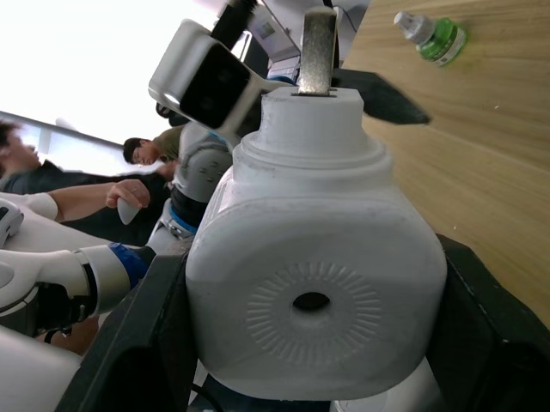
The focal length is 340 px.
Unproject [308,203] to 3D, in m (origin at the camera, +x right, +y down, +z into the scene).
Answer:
(0.007, 0.000, 0.065)

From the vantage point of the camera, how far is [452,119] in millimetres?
347

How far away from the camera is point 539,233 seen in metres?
0.243

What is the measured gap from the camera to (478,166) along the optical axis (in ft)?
0.996

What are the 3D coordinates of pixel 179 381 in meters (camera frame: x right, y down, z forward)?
(-0.020, 0.038, 0.071)

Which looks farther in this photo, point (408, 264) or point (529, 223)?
point (529, 223)

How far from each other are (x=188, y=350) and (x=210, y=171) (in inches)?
8.94

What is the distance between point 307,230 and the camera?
65mm

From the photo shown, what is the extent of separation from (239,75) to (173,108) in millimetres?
40

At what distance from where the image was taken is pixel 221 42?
6.54 inches

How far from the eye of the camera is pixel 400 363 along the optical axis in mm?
80

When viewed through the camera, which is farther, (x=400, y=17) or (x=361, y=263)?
(x=400, y=17)

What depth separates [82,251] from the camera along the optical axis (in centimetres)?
30.8

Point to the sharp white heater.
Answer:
(314,291)

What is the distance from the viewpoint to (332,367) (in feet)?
0.266

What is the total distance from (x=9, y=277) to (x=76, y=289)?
0.158 ft

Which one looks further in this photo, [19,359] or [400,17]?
[400,17]

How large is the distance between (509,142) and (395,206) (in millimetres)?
283
